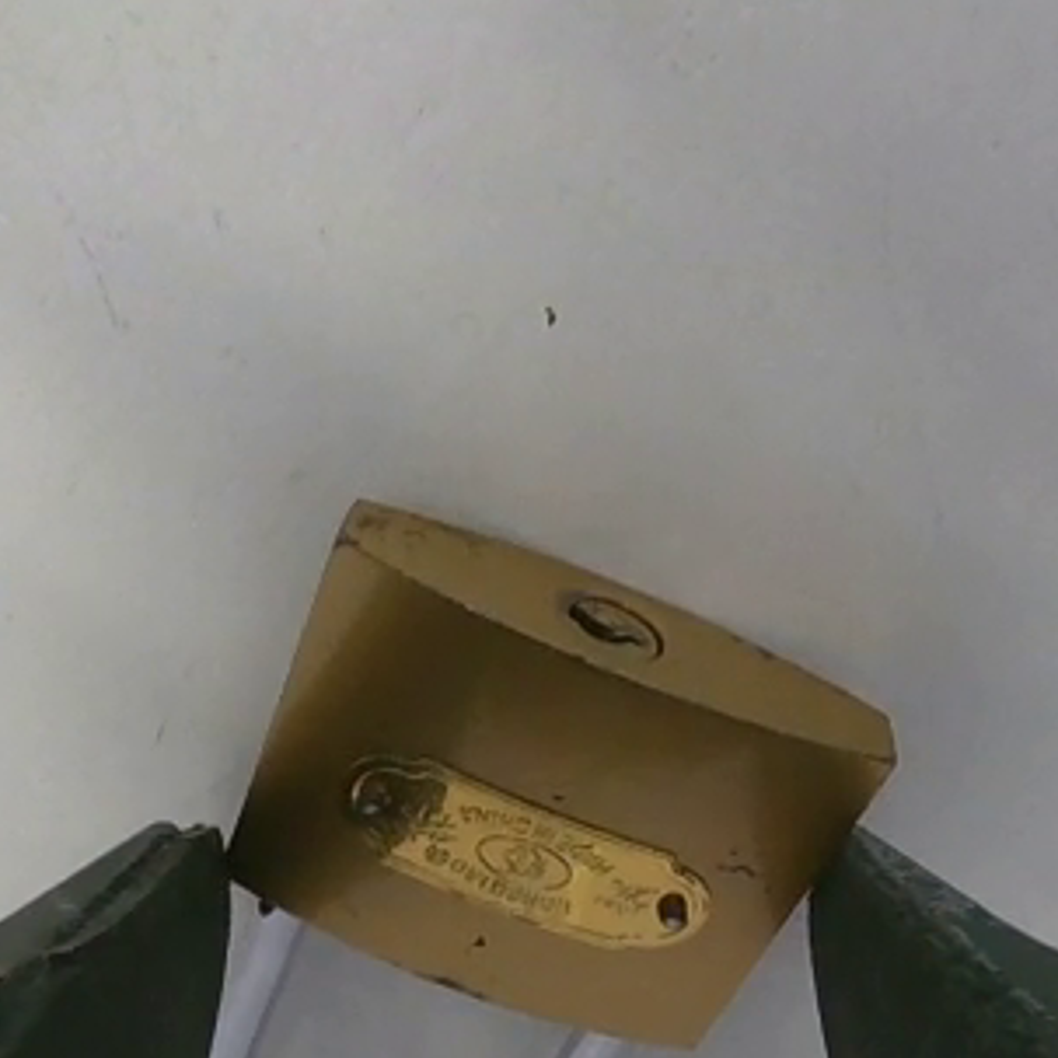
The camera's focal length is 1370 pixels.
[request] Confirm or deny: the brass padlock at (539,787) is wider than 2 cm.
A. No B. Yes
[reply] B. Yes
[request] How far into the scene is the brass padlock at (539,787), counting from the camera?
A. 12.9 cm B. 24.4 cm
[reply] A. 12.9 cm
